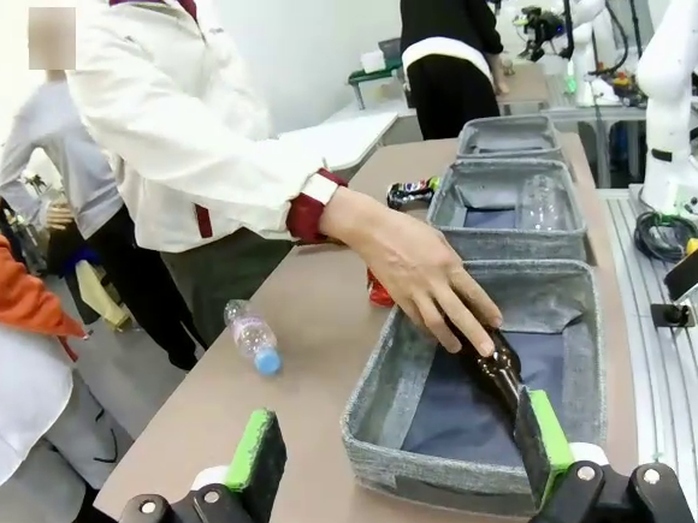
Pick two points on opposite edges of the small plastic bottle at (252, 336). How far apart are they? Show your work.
Physical size ≈ 5.2 cm
Edges: (236, 345), (269, 328)
Apparent size = √((269 − 236)² + (345 − 328)²) = 37 px
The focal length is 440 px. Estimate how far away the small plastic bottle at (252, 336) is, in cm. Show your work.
Depth = focal length × physical size / apparent size = 440 × 5.2 / 37 = 61.8 cm
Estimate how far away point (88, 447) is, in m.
0.88
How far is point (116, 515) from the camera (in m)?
0.44
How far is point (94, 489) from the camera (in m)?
0.92
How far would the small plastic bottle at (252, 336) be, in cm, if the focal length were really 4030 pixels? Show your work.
Depth = focal length × physical size / apparent size = 4030 × 5.2 / 37 = 566.4 cm
